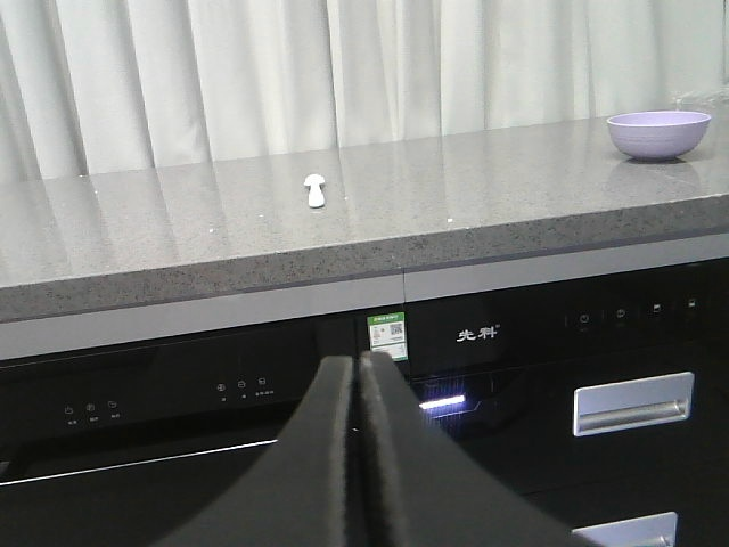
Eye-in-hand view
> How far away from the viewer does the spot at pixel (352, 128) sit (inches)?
47.8in
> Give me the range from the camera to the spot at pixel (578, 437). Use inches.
30.2in
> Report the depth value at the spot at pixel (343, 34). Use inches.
45.0in
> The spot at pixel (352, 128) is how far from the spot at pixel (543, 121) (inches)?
16.7in
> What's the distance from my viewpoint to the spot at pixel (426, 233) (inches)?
25.0in
